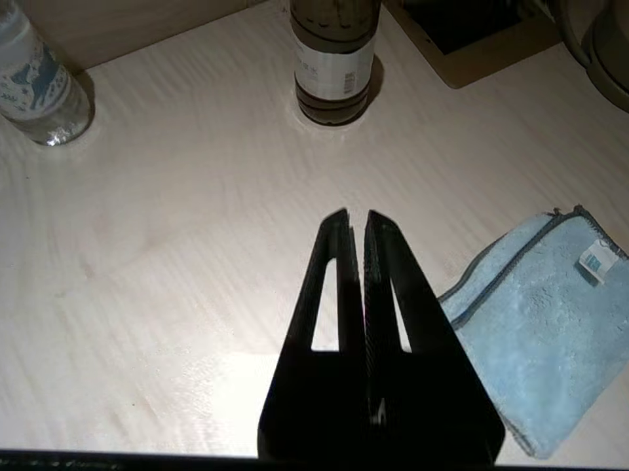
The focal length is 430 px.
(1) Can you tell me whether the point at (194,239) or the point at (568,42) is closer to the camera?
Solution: point at (194,239)
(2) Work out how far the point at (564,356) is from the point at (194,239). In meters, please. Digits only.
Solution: 0.29
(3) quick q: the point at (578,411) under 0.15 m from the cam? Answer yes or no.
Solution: no
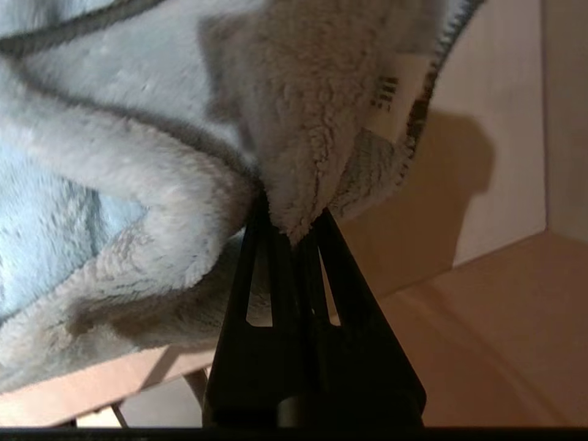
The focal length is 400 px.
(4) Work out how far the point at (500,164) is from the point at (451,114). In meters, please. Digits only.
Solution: 0.04
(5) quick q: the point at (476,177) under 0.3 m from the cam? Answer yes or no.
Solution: yes
